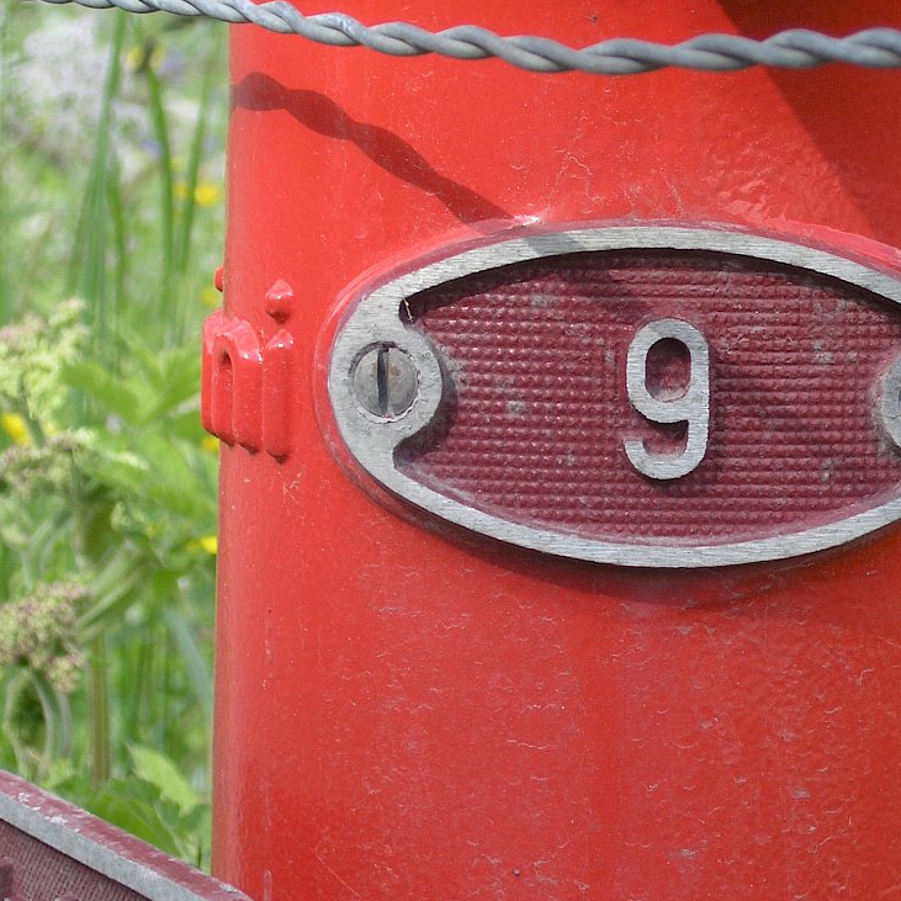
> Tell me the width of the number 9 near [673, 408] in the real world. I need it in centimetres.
About 1.5 centimetres
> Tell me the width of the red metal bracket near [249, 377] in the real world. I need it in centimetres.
About 1.8 centimetres
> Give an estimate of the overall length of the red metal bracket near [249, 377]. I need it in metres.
About 0.032 metres
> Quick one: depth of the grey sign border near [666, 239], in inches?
About 19.1 inches
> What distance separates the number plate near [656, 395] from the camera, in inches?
About 19.4 inches
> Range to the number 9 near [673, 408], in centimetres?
About 49.0 centimetres
